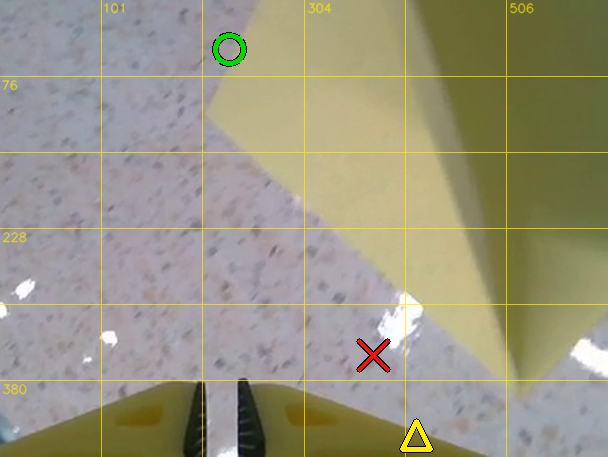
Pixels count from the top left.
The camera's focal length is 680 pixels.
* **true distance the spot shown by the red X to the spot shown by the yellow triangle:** 8.7 cm
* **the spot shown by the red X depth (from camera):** 16.3 cm
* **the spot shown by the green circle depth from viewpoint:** 16.4 cm
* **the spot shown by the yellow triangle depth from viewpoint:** 7.7 cm
